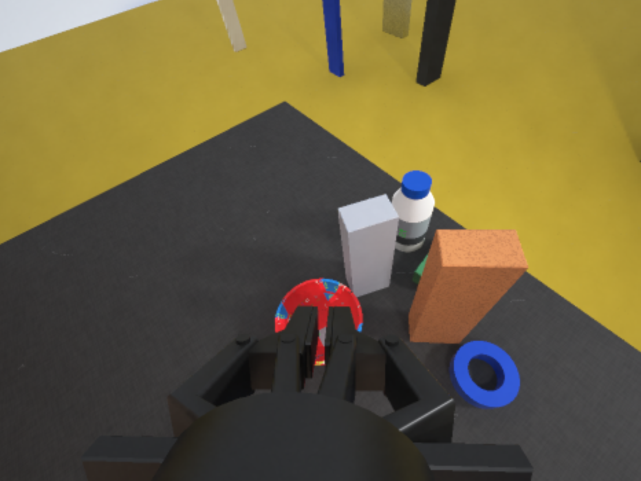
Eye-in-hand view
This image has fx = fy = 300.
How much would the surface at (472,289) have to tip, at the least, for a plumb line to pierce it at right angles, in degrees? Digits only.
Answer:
90
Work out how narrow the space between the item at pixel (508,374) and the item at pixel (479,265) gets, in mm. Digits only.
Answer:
5
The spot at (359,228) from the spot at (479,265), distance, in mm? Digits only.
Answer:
95
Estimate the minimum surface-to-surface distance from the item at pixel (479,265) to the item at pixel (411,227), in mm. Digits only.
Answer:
85
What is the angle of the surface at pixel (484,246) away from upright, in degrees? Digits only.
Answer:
90
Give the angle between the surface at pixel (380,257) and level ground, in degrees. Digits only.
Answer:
90
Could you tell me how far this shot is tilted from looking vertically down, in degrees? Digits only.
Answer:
35
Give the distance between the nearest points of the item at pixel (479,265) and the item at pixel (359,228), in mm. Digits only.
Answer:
41
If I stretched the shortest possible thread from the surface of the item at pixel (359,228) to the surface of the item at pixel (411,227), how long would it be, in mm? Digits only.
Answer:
35
